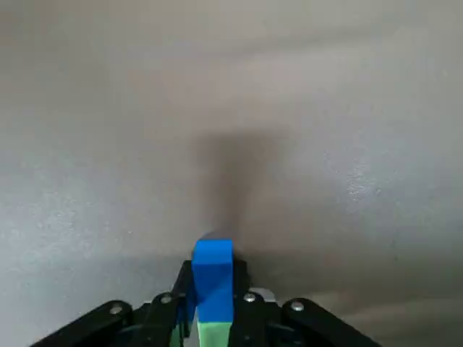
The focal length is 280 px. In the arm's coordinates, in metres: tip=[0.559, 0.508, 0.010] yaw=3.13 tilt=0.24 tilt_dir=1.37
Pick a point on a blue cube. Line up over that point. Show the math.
Blue cube: pixel (213, 262)
Going straight down, the gripper lands at: (217, 272)
Gap right in the picture ≈ 0.002 m
Gap up in the picture ≈ 0.021 m
Picture right, in the arm's axes = (cos(yaw), sin(yaw)) = (cos(3.13), sin(3.13)) = (-1.000, 0.012)
Picture up, in the arm's axes = (-sin(yaw), cos(yaw)) = (-0.012, -1.000)
Move = gap right × picture right + gap up × picture up = 0.002 × (-1.000, 0.012) + 0.021 × (-0.012, -1.000) = (-0.002, -0.021) m
Target = tip + move = (0.559, 0.508) + (-0.002, -0.021) = (0.557, 0.487) m
Distance to move = √((-0.002)² + (-0.021)²) = 0.021 m
Lined up before moving (within 0.02 m)? 0.021 ≥ 0.02, so no
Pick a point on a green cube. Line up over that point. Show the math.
Green cube: pixel (212, 335)
Going straight down, the gripper lands at: (217, 272)
Gap right in the picture ≈ 0.000 m
Gap up in the picture ≈ -0.019 m
Picture right, in the arm's axes = (cos(yaw), sin(yaw)) = (cos(3.13), sin(3.13)) = (-1.000, 0.012)
Picture up, in the arm's axes = (-sin(yaw), cos(yaw)) = (-0.012, -1.000)
Move = gap right × picture right + gap up × picture up = 0.000 × (-1.000, 0.012) + (-0.019) × (-0.012, -1.000) = (0.000, 0.019) m
Target = tip + move = (0.559, 0.508) + (0.000, 0.019) = (0.559, 0.527) m
Distance to move = √(0.000² + 0.019²) = 0.019 m
Lined up before moving (within 0.02 m)? 0.019 < 0.02, so yes
